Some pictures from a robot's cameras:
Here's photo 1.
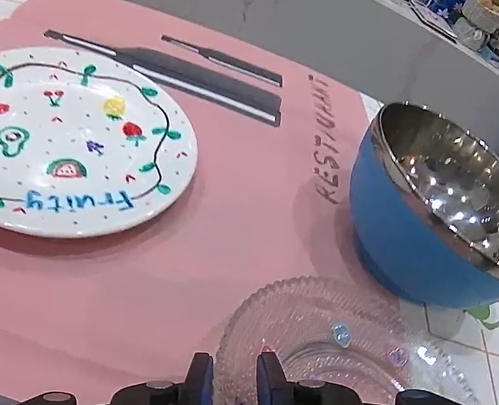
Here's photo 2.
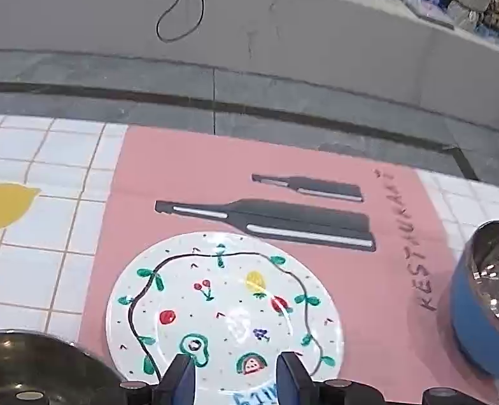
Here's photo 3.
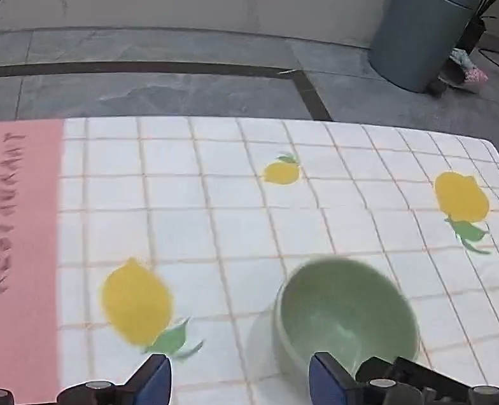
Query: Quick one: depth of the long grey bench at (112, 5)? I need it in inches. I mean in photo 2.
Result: 46.0 inches
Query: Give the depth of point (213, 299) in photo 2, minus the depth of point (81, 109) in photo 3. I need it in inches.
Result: -27.8 inches
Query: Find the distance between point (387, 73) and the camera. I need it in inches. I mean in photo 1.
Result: 53.2 inches
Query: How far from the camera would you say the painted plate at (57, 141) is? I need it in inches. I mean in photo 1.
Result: 8.6 inches
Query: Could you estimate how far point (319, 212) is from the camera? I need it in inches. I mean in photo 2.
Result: 14.8 inches
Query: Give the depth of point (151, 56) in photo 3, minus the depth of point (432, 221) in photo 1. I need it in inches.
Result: 39.6 inches
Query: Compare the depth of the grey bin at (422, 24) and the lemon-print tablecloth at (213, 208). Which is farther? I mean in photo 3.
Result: The grey bin
